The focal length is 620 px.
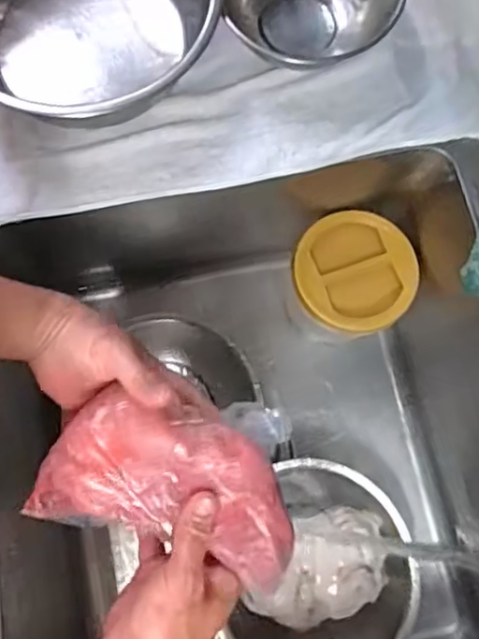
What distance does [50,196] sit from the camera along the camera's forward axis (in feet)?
1.845

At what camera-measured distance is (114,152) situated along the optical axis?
573 mm

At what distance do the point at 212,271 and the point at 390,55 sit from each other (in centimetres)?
38.7

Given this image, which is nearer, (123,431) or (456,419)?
(123,431)

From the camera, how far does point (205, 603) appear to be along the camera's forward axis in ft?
1.521

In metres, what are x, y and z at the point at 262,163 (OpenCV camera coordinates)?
(0.021, -0.149, 0.578)

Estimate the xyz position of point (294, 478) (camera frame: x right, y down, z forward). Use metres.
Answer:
(0.063, 0.183, 0.778)

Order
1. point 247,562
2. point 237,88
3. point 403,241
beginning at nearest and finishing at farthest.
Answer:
point 247,562
point 237,88
point 403,241

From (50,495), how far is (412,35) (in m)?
0.541

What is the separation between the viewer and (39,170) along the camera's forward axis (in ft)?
1.864

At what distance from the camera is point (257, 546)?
0.465 meters

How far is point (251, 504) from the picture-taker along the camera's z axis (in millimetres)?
478

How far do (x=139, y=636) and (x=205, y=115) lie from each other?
43.0 cm

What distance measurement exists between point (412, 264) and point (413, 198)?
78 mm

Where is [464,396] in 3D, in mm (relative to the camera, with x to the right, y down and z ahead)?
(290, 94, 851)

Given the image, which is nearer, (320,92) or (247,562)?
(247,562)

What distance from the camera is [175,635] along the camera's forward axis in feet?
1.479

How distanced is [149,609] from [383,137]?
43.9 cm

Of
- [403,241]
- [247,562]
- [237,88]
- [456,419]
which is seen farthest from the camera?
[456,419]

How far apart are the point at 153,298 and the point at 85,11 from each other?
0.398 metres

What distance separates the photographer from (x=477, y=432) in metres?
0.836

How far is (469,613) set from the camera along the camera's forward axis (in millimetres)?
808

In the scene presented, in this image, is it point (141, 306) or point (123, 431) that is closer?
point (123, 431)
